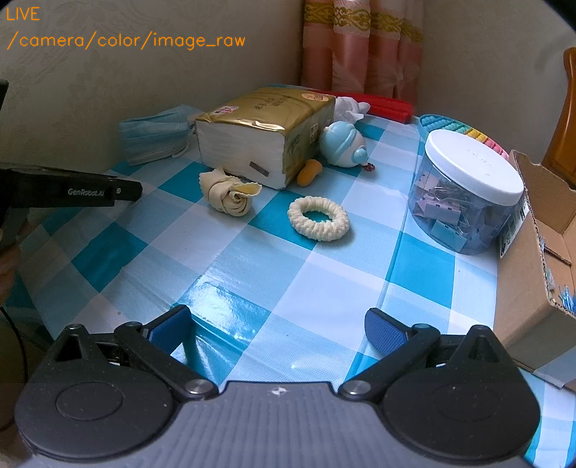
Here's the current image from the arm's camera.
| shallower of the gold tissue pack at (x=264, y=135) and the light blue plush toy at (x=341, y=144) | The gold tissue pack |
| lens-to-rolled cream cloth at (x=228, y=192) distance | 20.1 centimetres |
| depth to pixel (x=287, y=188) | 24.6 centimetres |
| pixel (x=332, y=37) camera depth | 46.1 centimetres |
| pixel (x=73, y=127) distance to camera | 21.6 centimetres |
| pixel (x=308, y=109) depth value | 23.2 centimetres |
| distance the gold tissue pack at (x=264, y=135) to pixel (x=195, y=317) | 15.0 centimetres |
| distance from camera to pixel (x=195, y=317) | 15.6 centimetres |
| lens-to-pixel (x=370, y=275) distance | 18.0 centimetres |
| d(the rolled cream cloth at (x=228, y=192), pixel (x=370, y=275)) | 12.2 centimetres |
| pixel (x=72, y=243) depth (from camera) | 19.4 centimetres |
